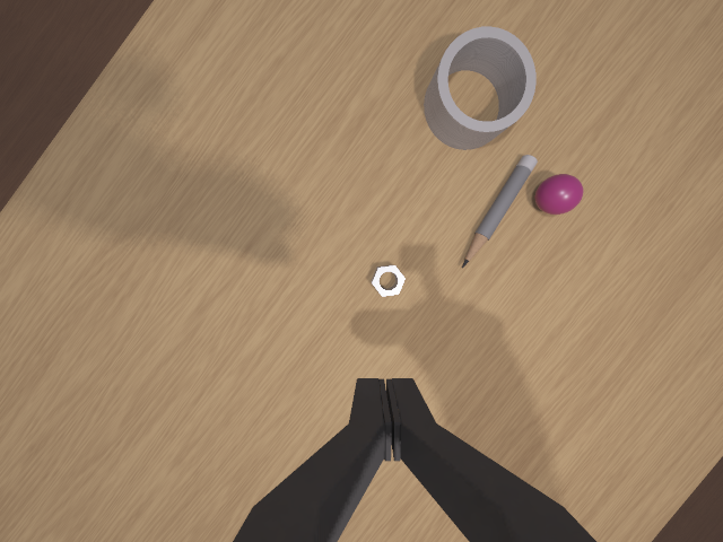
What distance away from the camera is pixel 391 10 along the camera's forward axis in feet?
0.987

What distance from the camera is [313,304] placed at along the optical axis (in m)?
0.320

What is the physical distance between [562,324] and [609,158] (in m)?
0.201

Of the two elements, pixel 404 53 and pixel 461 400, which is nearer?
pixel 404 53

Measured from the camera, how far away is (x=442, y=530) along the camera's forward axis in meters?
0.348

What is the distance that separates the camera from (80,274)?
0.998ft

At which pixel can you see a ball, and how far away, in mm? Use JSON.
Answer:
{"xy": [559, 194], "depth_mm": 285}

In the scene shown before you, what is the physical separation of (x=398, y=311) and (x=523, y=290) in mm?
151

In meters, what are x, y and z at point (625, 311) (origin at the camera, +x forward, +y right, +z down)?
(0.340, 0.321, 0.049)

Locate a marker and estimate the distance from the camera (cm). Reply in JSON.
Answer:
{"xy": [502, 204], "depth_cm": 30.5}

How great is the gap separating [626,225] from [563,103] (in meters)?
0.162

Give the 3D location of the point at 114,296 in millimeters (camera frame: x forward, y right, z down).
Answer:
(308, -272, 28)

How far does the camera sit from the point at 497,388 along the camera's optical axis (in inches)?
13.32

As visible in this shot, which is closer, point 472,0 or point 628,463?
point 472,0

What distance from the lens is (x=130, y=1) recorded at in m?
0.993

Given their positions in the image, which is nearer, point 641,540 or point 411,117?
point 411,117

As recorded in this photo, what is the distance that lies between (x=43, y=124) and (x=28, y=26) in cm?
33.4

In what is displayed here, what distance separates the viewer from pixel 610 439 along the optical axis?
1.152 feet

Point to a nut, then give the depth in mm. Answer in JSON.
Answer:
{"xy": [394, 286], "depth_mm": 312}

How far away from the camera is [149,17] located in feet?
0.949
